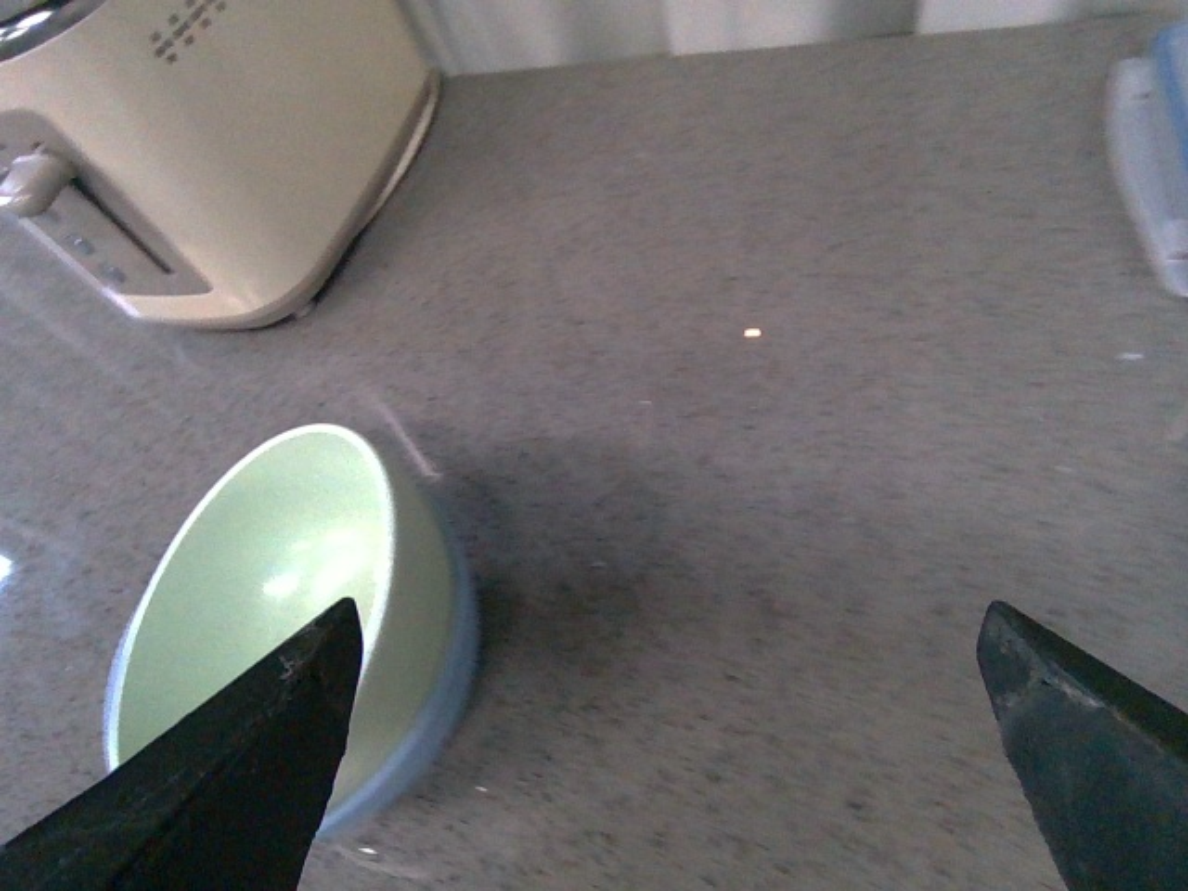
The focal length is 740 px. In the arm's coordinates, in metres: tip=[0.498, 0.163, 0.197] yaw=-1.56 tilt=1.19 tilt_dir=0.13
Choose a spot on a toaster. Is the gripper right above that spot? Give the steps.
Toaster: pixel (199, 149)
Going straight down, the gripper lands at: (772, 833)
Error right in the picture ~ -0.212 m
Error up in the picture ~ 0.273 m
Picture right, in the arm's axes = (cos(yaw), sin(yaw)) = (cos(-1.56), sin(-1.56)) = (0.011, -1.000)
Picture up, in the arm's axes = (-sin(yaw), cos(yaw)) = (1.000, 0.011)
Move = error right * picture right + error up * picture up = -0.212 * (0.011, -1.000) + 0.273 * (1.000, 0.011) = (0.271, 0.215) m
Target = tip + move = (0.498, 0.163) + (0.271, 0.215) = (0.769, 0.378) m
Length of the move = sqrt(0.271**2 + 0.215**2) = 0.346 m
Lined up (within 0.02 m)? 0.346 >= 0.02, so no
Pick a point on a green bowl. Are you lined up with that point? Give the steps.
Green bowl: pixel (307, 528)
Going straight down, the gripper lands at: (772, 833)
Error right in the picture ~ -0.163 m
Error up in the picture ~ 0.109 m
Picture right, in the arm's axes = (cos(yaw), sin(yaw)) = (cos(-1.56), sin(-1.56)) = (0.011, -1.000)
Picture up, in the arm's axes = (-sin(yaw), cos(yaw)) = (1.000, 0.011)
Move = error right * picture right + error up * picture up = -0.163 * (0.011, -1.000) + 0.109 * (1.000, 0.011) = (0.107, 0.164) m
Target = tip + move = (0.498, 0.163) + (0.107, 0.164) = (0.605, 0.327) m
Length of the move = sqrt(0.107**2 + 0.164**2) = 0.196 m
Lined up (within 0.02 m)? 0.196 >= 0.02, so no
